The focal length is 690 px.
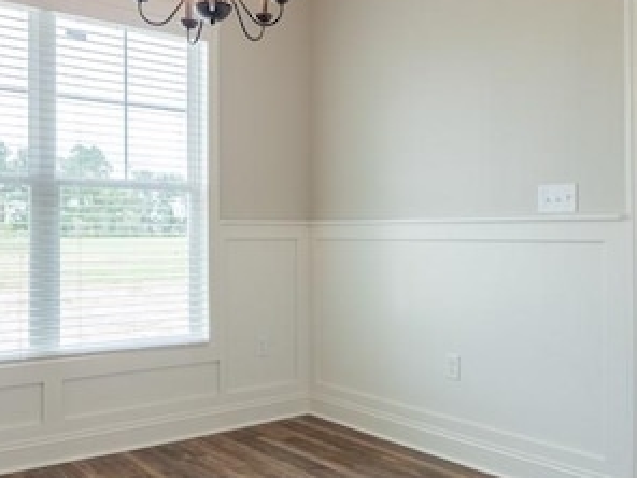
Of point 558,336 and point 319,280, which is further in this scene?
point 319,280

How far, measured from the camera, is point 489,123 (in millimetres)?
3473

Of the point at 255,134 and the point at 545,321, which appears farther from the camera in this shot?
the point at 255,134

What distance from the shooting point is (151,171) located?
12.3ft

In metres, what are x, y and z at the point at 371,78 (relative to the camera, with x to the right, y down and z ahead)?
(0.29, -0.92, 4.05)

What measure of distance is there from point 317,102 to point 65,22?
164 cm

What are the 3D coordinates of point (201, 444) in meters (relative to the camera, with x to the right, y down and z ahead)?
(-0.65, 1.12, 3.72)

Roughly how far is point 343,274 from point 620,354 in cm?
165

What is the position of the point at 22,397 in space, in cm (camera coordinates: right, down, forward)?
(-146, 78, 326)

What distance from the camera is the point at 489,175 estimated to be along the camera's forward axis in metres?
3.48

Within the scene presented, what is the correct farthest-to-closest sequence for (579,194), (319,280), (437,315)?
(319,280)
(437,315)
(579,194)

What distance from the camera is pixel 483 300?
11.5 ft

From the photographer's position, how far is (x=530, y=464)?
10.8 feet

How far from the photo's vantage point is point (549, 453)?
3.25 meters

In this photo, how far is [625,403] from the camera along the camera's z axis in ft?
9.87

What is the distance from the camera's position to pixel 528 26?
3.32m

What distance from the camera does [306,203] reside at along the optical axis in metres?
4.43

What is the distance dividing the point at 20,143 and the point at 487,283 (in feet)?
7.79

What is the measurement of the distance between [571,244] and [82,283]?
2346 mm

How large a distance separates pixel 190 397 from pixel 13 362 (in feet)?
3.41

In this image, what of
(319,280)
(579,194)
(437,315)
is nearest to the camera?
(579,194)

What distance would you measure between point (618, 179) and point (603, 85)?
0.40m

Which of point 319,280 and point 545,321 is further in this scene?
point 319,280
